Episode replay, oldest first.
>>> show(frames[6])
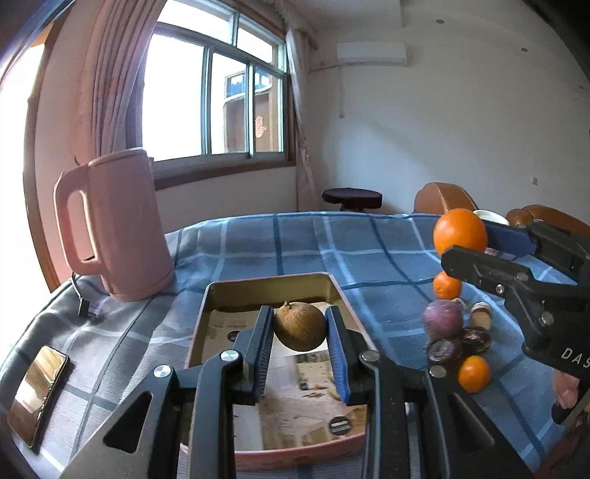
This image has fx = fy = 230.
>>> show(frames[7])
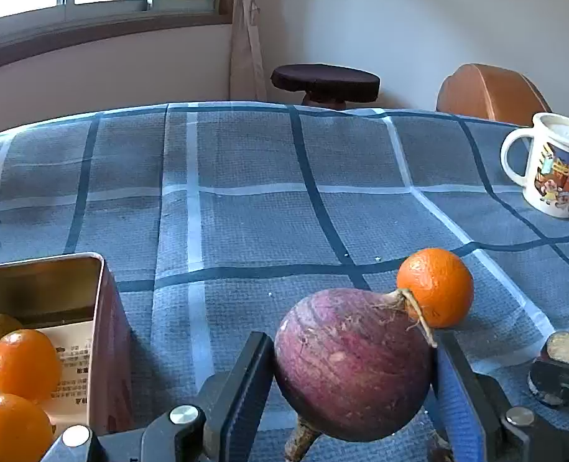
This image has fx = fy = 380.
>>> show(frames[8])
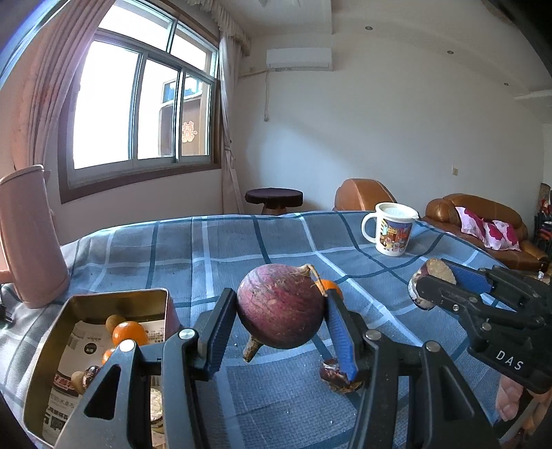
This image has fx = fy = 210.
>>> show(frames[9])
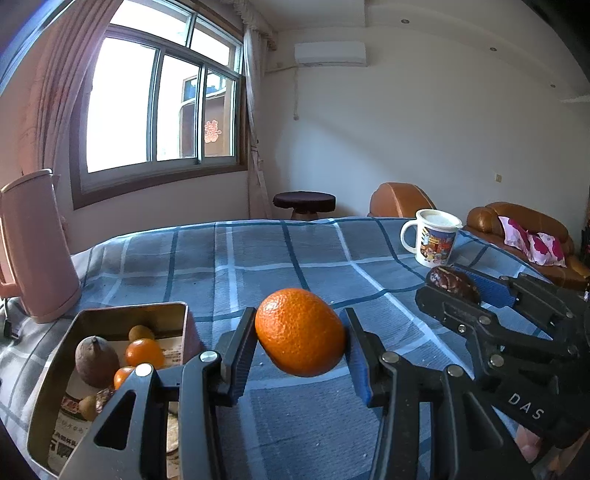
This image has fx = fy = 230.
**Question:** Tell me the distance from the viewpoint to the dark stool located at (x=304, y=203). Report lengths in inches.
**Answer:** roughly 81.9in

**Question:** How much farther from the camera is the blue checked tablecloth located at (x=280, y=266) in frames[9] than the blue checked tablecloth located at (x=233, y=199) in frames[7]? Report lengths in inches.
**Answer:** 2.1in

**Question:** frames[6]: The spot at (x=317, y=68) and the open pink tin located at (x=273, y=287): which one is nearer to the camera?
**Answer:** the open pink tin located at (x=273, y=287)

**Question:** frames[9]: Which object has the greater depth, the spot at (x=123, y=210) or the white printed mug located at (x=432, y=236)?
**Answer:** the spot at (x=123, y=210)

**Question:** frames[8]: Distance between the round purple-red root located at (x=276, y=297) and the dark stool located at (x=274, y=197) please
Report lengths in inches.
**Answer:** roughly 80.4in

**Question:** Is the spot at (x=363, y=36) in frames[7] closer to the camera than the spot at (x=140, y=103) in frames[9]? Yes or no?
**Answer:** no

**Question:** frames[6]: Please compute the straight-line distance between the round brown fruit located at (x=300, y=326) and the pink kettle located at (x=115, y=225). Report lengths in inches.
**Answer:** roughly 12.3in

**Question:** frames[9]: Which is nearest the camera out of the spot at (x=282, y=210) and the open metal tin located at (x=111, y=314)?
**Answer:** the open metal tin located at (x=111, y=314)

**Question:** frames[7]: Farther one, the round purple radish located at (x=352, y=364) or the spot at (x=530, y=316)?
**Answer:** the spot at (x=530, y=316)

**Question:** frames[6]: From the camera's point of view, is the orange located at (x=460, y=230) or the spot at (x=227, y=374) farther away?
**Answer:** the orange located at (x=460, y=230)

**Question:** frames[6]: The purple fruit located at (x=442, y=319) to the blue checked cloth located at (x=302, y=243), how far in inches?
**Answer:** roughly 11.3in

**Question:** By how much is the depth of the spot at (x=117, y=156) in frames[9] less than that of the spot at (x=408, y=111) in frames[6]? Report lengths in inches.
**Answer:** 39.2in

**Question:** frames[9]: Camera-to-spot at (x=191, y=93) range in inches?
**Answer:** roughly 53.4in

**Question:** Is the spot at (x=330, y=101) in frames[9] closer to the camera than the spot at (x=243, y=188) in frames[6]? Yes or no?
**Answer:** no

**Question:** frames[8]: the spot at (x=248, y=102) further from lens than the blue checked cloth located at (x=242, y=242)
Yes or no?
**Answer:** yes

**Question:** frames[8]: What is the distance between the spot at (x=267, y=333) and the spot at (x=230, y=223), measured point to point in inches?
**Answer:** roughly 13.5in

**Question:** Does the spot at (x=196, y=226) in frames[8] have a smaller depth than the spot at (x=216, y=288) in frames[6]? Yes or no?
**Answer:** no

